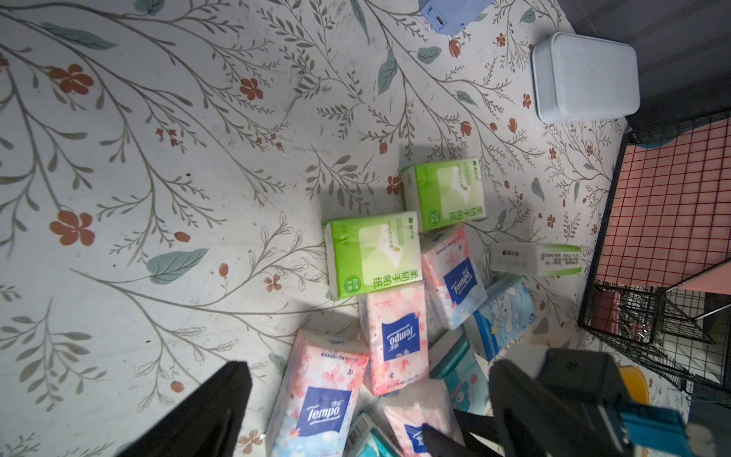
the surface at [208, 318] distance from lens = 168mm
Euclidean the surface at [163, 229]–the surface at [572, 297] = 461mm
the surface at [163, 229] distance to camera = 158mm
the surface at [215, 272] / the surface at [424, 82] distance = 231mm
